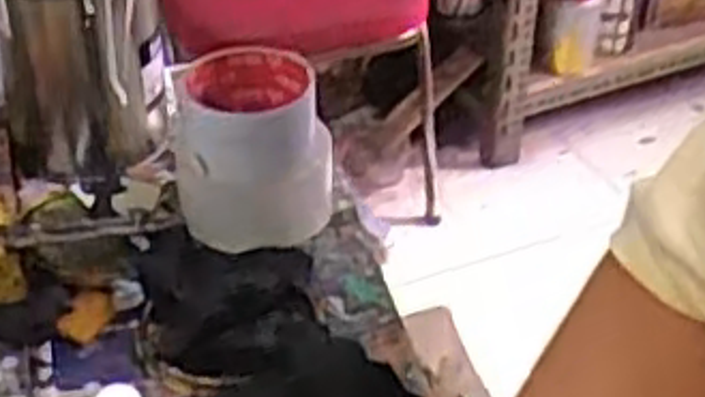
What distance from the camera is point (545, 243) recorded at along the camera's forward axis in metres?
2.123

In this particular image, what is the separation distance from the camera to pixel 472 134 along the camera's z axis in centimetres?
233.8

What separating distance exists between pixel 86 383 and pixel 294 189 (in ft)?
0.601

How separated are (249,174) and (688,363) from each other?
366 mm

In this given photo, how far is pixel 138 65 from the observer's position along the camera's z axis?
2.555 ft

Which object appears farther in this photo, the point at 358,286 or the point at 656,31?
the point at 656,31

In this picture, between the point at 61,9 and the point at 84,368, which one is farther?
the point at 61,9

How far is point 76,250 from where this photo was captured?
26.75 inches

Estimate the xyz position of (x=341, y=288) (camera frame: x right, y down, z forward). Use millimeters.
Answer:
(-6, 52, 703)

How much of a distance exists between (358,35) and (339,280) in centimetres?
115.0

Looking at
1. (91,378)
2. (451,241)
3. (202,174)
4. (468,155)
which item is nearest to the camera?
(91,378)

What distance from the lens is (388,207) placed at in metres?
2.170

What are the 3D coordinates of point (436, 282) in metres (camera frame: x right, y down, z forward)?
(0.136, 0.137, 2.005)

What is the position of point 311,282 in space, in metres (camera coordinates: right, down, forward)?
(-0.024, 0.048, 0.695)

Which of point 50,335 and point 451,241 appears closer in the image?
point 50,335

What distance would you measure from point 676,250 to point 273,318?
0.296 meters

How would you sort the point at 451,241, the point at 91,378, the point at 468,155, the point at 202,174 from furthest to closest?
the point at 468,155, the point at 451,241, the point at 202,174, the point at 91,378

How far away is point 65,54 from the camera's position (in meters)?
0.753

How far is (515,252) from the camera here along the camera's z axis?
210.0 cm

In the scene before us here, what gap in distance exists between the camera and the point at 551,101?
7.505 feet

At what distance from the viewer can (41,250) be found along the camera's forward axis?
26.22 inches

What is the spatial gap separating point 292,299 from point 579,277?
1559 millimetres

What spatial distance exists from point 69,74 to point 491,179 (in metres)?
1.606
